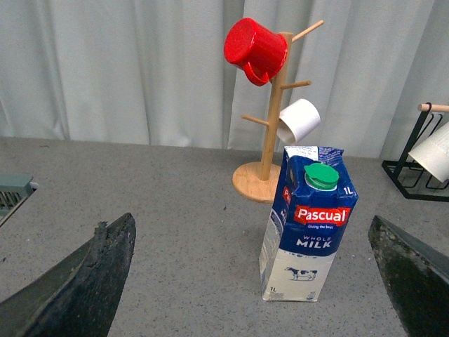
The left-right offset of the red mug near 256,49 with respect to the end effector is 3.6 centimetres to the right.
The green cap near 321,177 is located 19.0 centimetres from the end effector's fingertips.
From the fingertips, the distance to the white cup near 299,117 comes to 44.2 centimetres.
Projected onto the approach axis, the distance from the fingertips to the red mug near 256,49 comes to 34.1 centimetres.
